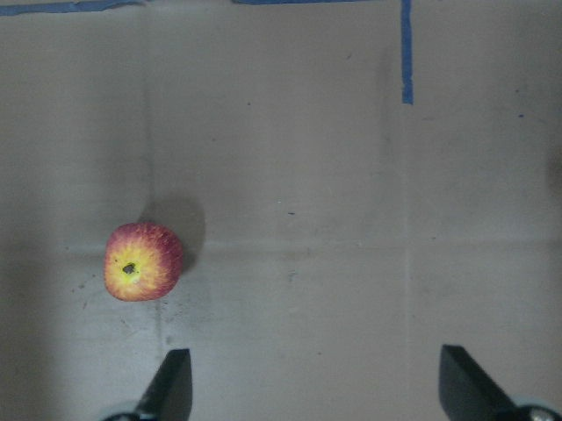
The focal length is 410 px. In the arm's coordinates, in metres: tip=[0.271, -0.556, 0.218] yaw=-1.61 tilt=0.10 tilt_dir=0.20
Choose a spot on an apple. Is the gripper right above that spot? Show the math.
Apple: pixel (143, 250)
Going straight down, the gripper lands at: (302, 273)
Offset right in the picture ≈ -0.128 m
Offset up in the picture ≈ 0.029 m
Picture right, in the arm's axes = (cos(yaw), sin(yaw)) = (cos(-1.61), sin(-1.61)) = (-0.039, -0.999)
Picture up, in the arm's axes = (-sin(yaw), cos(yaw)) = (0.999, -0.039)
Move = offset right · picture right + offset up · picture up = -0.128 · (-0.039, -0.999) + 0.029 · (0.999, -0.039) = (0.034, 0.127) m
New position = tip + move = (0.271, -0.556) + (0.034, 0.127) = (0.305, -0.429) m
Length of the move = √(0.034² + 0.127²) = 0.131 m
Lined up (within 0.02 m)? 0.131 ≥ 0.02, so no
